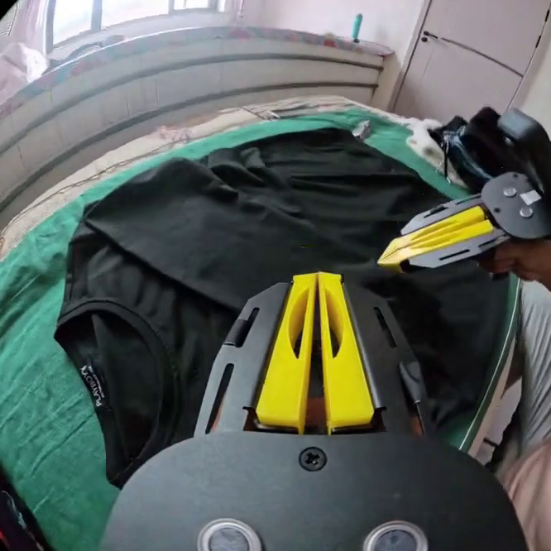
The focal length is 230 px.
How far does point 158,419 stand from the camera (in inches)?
7.98

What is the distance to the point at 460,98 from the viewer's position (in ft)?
4.37

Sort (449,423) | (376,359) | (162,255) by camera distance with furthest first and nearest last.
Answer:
(162,255)
(449,423)
(376,359)

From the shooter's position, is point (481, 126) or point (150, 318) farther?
point (481, 126)

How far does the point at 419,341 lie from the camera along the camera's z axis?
238 mm

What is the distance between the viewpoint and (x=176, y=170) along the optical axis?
415mm

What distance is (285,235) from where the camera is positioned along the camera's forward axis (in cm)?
34.9

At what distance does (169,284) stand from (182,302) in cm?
3.5

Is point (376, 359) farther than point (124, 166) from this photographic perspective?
No

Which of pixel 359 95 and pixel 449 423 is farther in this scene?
pixel 359 95

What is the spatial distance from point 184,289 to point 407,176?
19.27 inches

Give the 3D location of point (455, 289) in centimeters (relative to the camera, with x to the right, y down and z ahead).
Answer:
(28.5, 2.1, 29.9)

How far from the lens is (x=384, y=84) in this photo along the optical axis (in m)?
1.79

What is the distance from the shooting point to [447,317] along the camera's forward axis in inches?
10.35

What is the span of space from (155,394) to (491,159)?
35.36 inches

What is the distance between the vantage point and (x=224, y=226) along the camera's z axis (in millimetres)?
363

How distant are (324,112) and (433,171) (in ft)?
1.48

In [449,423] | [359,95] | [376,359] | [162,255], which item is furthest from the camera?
[359,95]

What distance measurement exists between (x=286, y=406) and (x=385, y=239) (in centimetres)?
35.7

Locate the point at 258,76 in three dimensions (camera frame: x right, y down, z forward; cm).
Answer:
(-17.9, -131.0, 123.7)

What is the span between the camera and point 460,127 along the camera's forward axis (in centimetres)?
55.1

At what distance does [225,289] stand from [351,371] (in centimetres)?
24.6

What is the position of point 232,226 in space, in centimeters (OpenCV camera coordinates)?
(-6.9, -7.6, 36.3)
